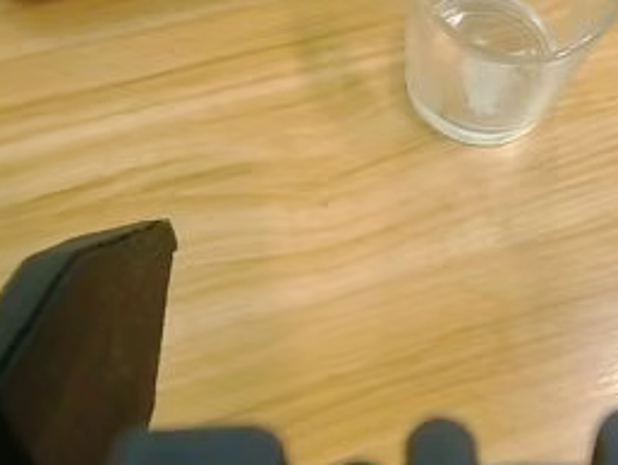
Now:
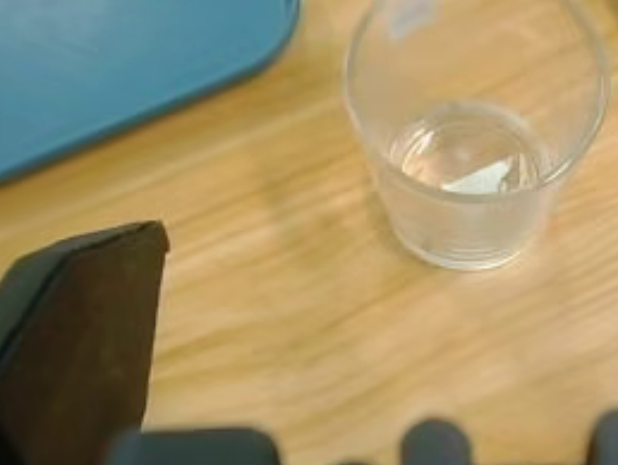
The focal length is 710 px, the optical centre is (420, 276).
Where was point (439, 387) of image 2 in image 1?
[435, 238]
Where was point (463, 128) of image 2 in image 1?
[485, 18]
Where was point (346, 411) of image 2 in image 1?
[350, 246]
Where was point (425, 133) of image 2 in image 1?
[453, 15]
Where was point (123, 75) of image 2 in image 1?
out of view
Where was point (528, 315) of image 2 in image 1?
[518, 188]
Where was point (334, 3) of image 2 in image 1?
out of view
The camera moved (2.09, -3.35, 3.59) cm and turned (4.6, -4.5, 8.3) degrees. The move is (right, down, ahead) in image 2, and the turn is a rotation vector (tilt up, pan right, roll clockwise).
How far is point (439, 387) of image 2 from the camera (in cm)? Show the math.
Match in image 1: (435, 238)
Lens distortion: small
Corrected for the turn = (435, 238) rotated by (-4.6, 4.5, -8.3) degrees = (489, 289)
Shift in y = 289 - 387 = -98 px
Pixels from centre = 289 - 276 = 13 px
Depth = (focal length * move down - pixels from centre * move ahead) / shift = (710 * (-3.35) - 13 * 3.59) / (-98) = (-2378.5 - 46.67) / (-98) = -2425.17 / (-98) = 24.7 cm
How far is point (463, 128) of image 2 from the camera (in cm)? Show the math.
Match in image 1: (485, 18)
Lens distortion: small
Corrected for the turn = (485, 18) rotated by (-4.6, 4.5, -8.3) degrees = (506, 68)
Shift in y = 68 - 128 = -60 px
Pixels from centre = 68 - 276 = -208 px
Depth = (focal length * move down - pixels from centre * move ahead) / shift = (710 * (-3.35) - (-208) * 3.59) / (-60) = (-2378.5 - (-746.72)) / (-60) = -1631.78 / (-60) = 27.2 cm
